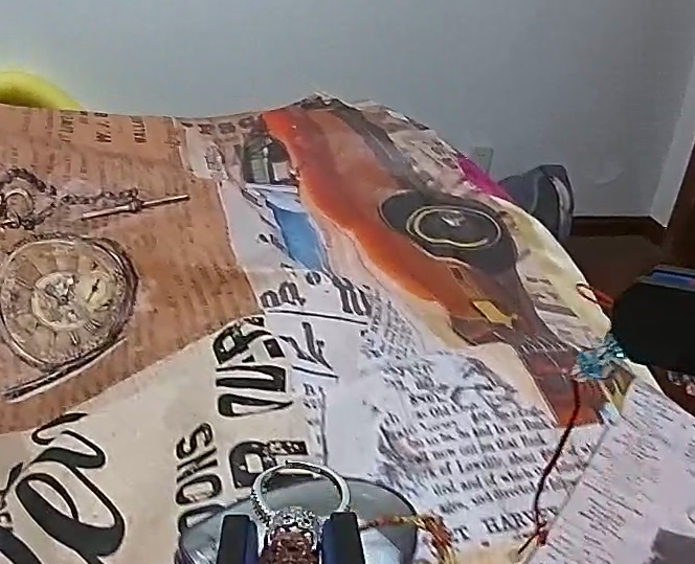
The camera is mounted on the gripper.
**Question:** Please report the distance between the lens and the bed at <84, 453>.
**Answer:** 31.4 cm

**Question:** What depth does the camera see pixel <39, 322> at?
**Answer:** 49.1 cm

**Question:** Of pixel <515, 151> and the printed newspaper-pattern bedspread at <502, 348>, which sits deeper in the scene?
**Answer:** Pixel <515, 151>

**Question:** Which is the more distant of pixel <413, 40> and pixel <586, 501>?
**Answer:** Pixel <413, 40>

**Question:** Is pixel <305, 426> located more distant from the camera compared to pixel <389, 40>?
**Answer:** No

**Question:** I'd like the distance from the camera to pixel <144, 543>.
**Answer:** 27.0 cm

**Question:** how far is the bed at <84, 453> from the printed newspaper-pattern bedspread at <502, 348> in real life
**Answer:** 28.0 cm

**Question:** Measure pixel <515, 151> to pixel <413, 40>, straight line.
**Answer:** 50.2 cm

